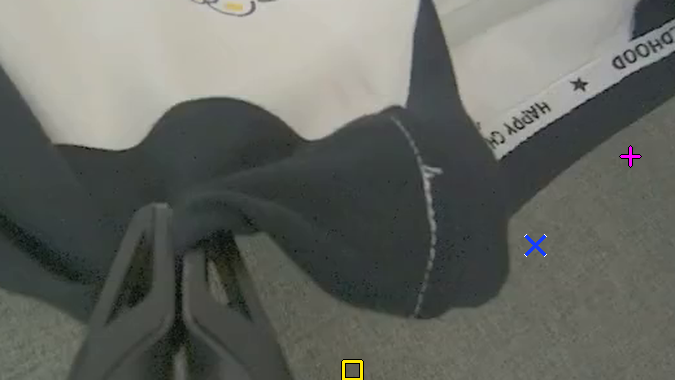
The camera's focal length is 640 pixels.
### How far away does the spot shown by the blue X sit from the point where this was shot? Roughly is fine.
The camera is 25 cm from the spot shown by the blue X.

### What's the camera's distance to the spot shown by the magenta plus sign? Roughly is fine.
Depth: 29 cm.

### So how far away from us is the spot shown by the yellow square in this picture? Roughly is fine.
It's about 20 cm away.

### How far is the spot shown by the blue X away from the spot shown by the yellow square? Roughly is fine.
My estimate is 9 cm.

